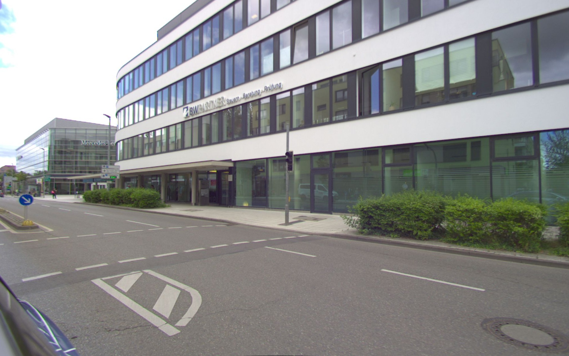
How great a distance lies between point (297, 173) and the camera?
45.7 meters

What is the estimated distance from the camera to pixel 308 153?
1619 cm

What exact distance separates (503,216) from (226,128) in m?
18.6

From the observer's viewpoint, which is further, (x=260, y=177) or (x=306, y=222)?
(x=260, y=177)

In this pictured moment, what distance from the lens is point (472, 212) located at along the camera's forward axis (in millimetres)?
7929

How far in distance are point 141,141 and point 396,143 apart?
29268mm

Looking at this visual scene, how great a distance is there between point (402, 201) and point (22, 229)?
12.1 metres

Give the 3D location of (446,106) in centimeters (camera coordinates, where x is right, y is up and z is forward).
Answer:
(649, 269, 1155)

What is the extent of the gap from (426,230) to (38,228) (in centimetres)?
1232

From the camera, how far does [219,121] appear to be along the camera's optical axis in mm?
21739

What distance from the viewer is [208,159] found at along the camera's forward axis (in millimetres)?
22390

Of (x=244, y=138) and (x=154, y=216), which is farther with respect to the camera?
(x=244, y=138)

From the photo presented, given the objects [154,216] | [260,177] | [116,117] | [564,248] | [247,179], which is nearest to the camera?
[564,248]

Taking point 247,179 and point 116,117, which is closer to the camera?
point 116,117

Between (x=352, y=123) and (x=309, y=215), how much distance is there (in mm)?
4877

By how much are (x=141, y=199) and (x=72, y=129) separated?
226 feet

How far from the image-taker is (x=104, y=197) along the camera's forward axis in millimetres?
26539

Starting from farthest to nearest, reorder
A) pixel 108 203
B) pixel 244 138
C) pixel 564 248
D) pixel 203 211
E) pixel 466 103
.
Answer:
pixel 108 203
pixel 244 138
pixel 203 211
pixel 466 103
pixel 564 248

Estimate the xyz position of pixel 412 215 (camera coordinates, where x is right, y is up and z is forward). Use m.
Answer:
(3.89, -1.09, 8.69)

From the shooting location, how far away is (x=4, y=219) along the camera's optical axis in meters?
12.3

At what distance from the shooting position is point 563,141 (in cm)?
949

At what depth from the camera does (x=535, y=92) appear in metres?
9.79

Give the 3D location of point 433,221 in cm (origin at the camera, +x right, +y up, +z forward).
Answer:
(462, -130, 890)
